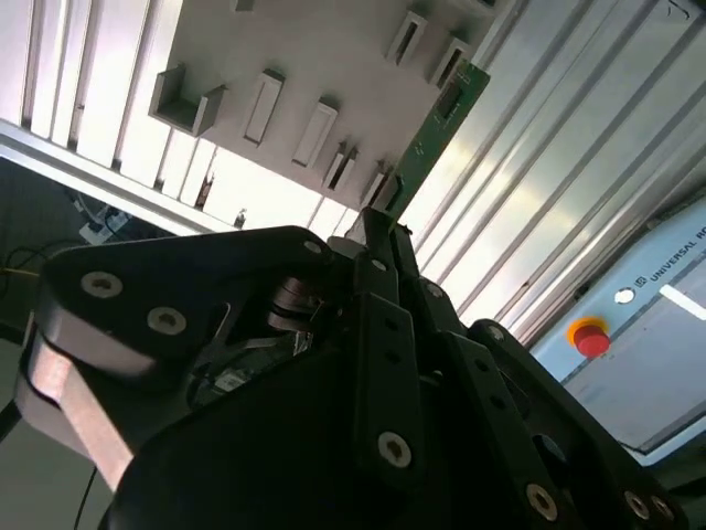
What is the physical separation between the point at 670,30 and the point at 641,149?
0.087 m

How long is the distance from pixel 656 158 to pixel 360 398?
399 millimetres

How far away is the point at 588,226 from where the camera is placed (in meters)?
0.395

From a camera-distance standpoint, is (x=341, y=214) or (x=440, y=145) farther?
(x=341, y=214)

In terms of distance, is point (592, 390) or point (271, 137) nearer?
point (271, 137)

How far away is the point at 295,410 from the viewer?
0.073 m

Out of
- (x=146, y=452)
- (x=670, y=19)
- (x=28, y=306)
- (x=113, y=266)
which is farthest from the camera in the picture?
(x=28, y=306)

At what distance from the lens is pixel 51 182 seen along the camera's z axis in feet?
4.201

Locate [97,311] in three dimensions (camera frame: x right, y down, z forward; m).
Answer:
(-0.041, 0.008, 0.070)

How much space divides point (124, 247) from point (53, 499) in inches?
69.55

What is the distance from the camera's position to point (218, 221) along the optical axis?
41.3 cm

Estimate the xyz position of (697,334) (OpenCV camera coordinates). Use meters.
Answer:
(0.333, 0.069, 0.415)

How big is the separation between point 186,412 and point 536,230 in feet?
1.268

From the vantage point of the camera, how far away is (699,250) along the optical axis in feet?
1.201

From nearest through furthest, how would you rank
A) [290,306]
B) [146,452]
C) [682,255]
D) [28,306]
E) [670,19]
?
[146,452], [290,306], [670,19], [682,255], [28,306]

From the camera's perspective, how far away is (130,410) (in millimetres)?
68

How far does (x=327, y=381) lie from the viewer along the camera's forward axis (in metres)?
0.081

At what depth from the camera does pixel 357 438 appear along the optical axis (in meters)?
0.064

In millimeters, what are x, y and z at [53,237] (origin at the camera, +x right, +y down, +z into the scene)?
(-957, -77, 1388)

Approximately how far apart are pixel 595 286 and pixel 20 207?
1.570 m

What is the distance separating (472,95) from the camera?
154 millimetres

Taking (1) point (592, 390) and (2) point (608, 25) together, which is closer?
(2) point (608, 25)

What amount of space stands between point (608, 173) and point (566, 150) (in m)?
0.044
